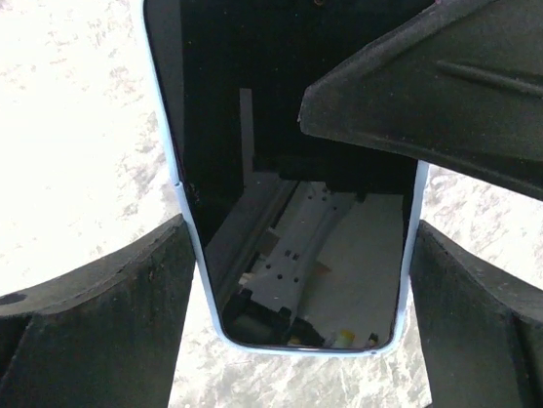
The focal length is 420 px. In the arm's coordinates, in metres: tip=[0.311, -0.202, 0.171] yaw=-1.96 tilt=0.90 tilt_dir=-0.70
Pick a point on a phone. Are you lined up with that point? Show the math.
Phone: pixel (299, 203)
Going straight down, the gripper lands at: (306, 225)
Gap right in the image ≈ -0.008 m
Gap up in the image ≈ 0.010 m
Image right, in the arm's axes = (cos(yaw), sin(yaw)) = (cos(-1.96), sin(-1.96)) = (-0.379, -0.925)
Image up, in the arm's axes = (-sin(yaw), cos(yaw)) = (0.925, -0.379)
Move = gap right × image right + gap up × image up = -0.008 × (-0.379, -0.925) + 0.010 × (0.925, -0.379) = (0.012, 0.004) m
New position = tip + move = (0.311, -0.202) + (0.012, 0.004) = (0.323, -0.198) m
Length of the move = √(0.012² + 0.004²) = 0.013 m
Lined up (within 0.02 m)? 0.013 < 0.02, so yes
